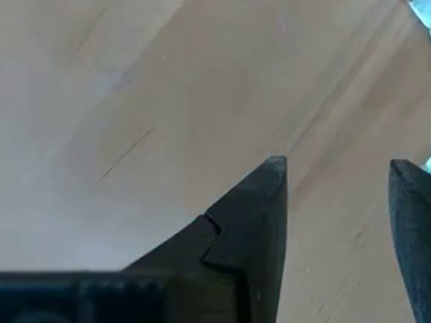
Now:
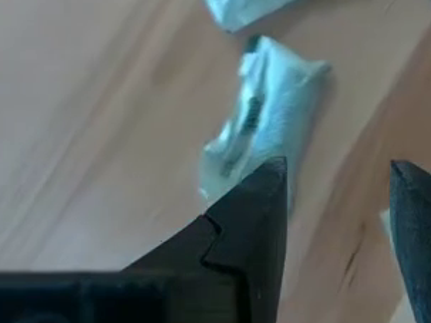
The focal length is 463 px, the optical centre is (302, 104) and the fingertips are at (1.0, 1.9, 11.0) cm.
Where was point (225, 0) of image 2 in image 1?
out of view
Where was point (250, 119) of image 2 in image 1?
out of view
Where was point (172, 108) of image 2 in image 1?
[383, 134]
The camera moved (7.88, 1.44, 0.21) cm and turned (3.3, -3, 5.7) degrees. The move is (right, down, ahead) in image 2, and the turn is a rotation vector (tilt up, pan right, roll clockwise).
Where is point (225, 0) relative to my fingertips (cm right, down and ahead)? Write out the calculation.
In image 1: out of view, so can't triangulate
Depth ≈ 14.8 cm
Right of the camera = (x - centre x) × depth / focal length = (225 - 302) × 14.8 / 463 = -2.5 cm
Down from the camera = (y - centre y) × depth / focal length = (0 - 104) × 14.8 / 463 = -3.3 cm
Offset = (right, down, depth) - fingertips = (-2.5, -3.3, 14.8) - (1.0, 1.9, 11.0) = (-3.5, -5.2, 3.8) cm
Would closing now pinch that exact spot? no
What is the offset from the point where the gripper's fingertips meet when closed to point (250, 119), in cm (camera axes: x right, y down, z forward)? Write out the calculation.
In image 1: out of view, so can't triangulate
Depth ≈ 15.1 cm
Right of the camera = (x - centre x) × depth / focal length = (250 - 302) × 15.1 / 463 = -1.7 cm
Down from the camera = (y - centre y) × depth / focal length = (119 - 104) × 15.1 / 463 = 0.5 cm
Offset = (right, down, depth) - fingertips = (-1.7, 0.5, 15.1) - (1.0, 1.9, 11.0) = (-2.7, -1.4, 4.1) cm
Would closing now pinch that exact spot? no
